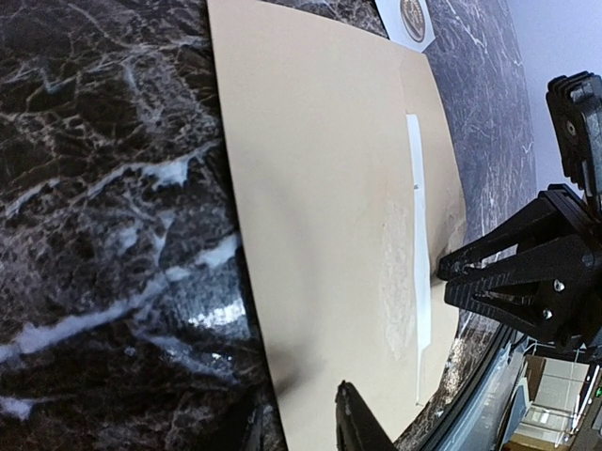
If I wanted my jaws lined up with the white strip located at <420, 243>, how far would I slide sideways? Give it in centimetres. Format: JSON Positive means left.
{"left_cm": -6.3}

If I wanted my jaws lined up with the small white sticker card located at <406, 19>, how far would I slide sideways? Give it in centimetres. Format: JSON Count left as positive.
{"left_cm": -6.0}

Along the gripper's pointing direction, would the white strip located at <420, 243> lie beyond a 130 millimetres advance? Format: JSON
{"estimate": false}

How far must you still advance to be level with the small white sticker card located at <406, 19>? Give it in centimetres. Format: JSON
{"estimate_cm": 11.8}

